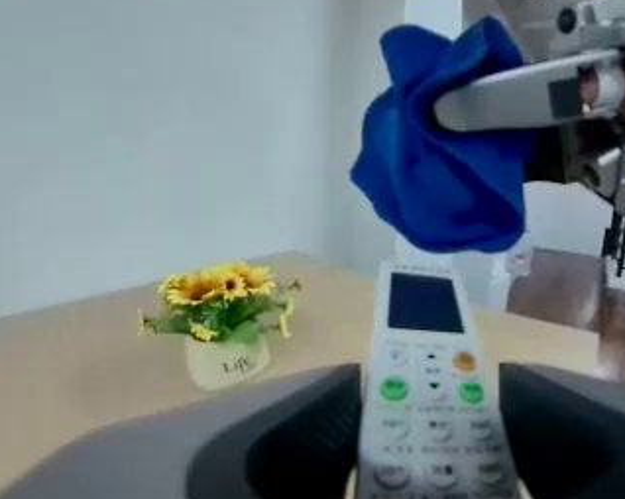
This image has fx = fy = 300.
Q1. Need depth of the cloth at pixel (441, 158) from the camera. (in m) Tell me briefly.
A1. Measured from the camera, the cloth at pixel (441, 158) is 0.131 meters away.

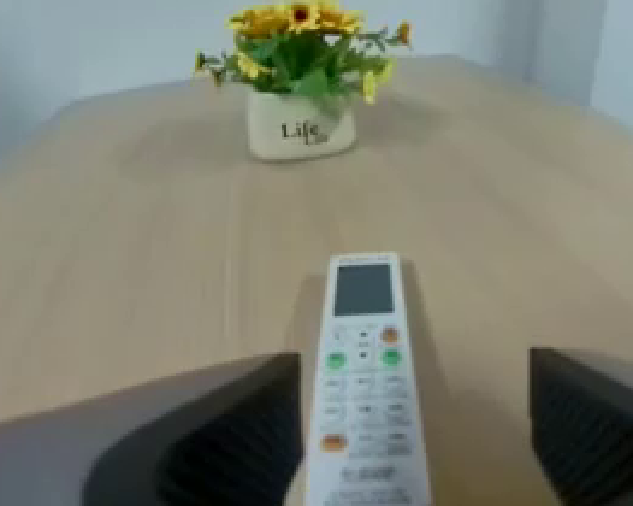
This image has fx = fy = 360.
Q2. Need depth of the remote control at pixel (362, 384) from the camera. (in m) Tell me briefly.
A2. Measured from the camera, the remote control at pixel (362, 384) is 0.158 meters away.

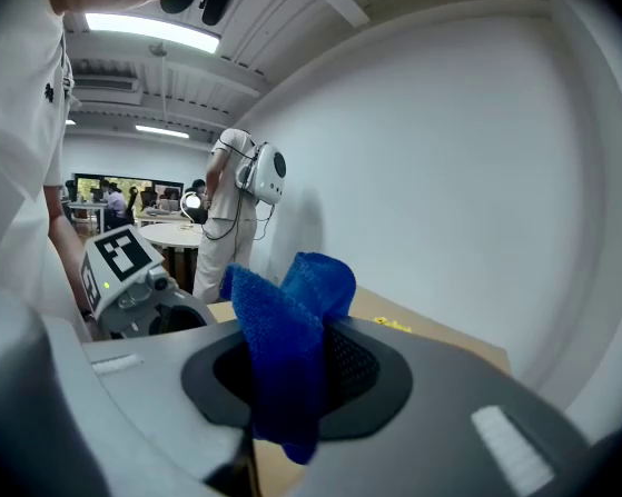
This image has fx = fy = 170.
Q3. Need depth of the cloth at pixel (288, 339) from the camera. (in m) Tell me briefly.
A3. Measured from the camera, the cloth at pixel (288, 339) is 0.077 meters away.

